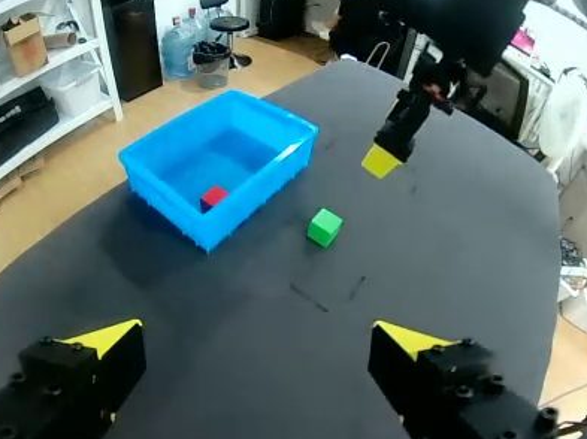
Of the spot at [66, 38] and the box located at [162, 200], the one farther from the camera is the spot at [66, 38].
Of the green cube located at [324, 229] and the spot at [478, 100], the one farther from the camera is the spot at [478, 100].
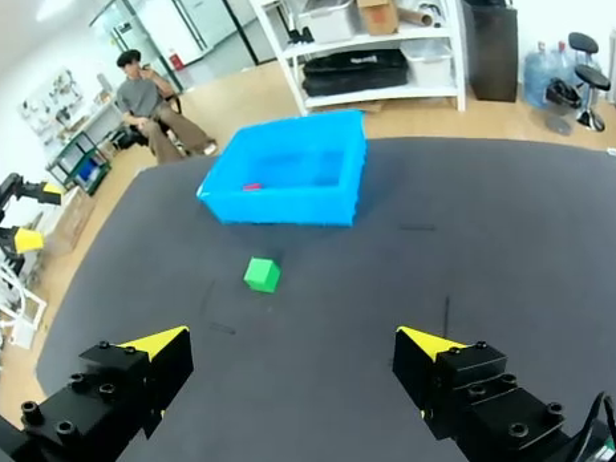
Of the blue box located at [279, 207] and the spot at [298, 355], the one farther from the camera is the blue box located at [279, 207].
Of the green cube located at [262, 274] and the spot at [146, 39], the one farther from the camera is the spot at [146, 39].
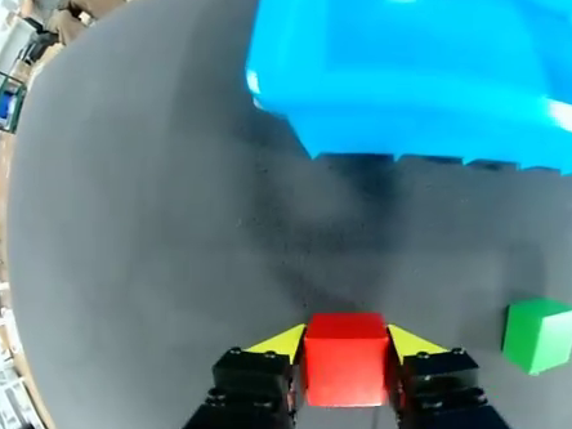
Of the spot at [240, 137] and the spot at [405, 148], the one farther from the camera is the spot at [240, 137].
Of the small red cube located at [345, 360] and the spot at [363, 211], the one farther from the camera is the spot at [363, 211].
